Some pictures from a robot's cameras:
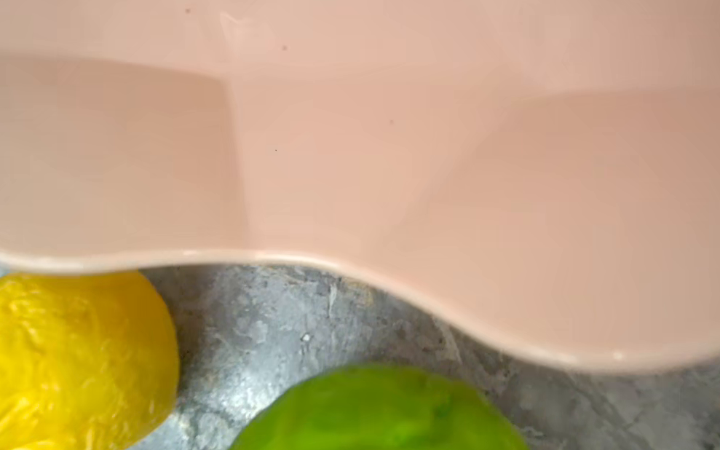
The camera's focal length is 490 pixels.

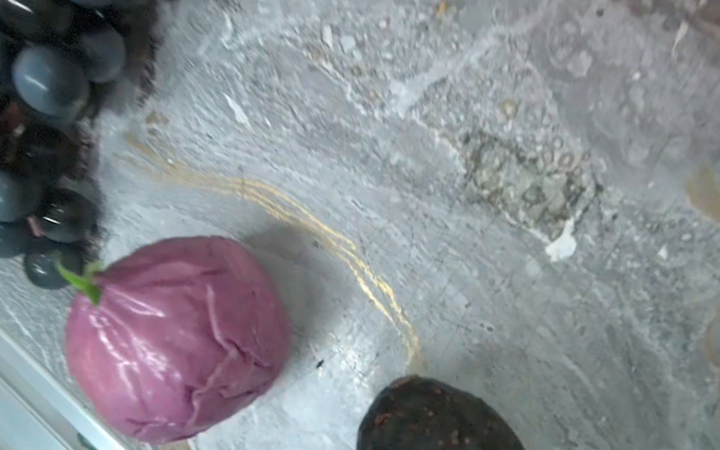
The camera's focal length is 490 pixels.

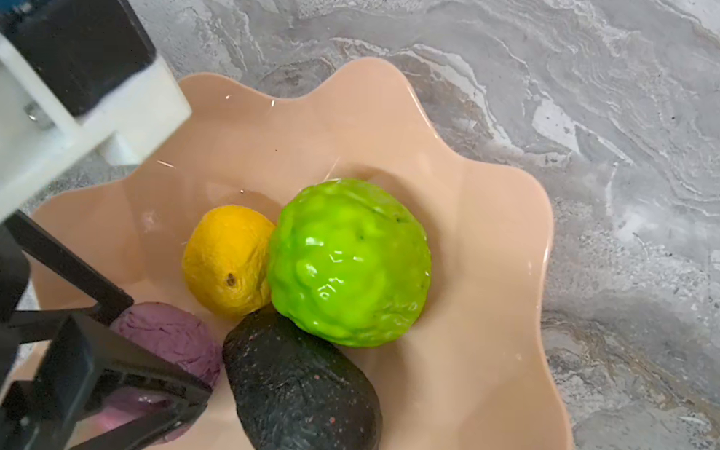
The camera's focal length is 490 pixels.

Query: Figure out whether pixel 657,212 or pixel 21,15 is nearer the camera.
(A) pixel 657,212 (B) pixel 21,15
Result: B
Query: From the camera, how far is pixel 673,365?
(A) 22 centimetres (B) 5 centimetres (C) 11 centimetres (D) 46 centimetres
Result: A
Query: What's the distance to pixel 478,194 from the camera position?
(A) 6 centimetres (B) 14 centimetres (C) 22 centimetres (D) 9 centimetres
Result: C
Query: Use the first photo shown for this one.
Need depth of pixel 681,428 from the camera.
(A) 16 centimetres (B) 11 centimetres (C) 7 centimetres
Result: B
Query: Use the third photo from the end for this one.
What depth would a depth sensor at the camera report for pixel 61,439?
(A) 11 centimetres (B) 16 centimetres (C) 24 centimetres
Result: A
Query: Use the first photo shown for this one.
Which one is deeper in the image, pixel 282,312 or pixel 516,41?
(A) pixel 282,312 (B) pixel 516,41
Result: A
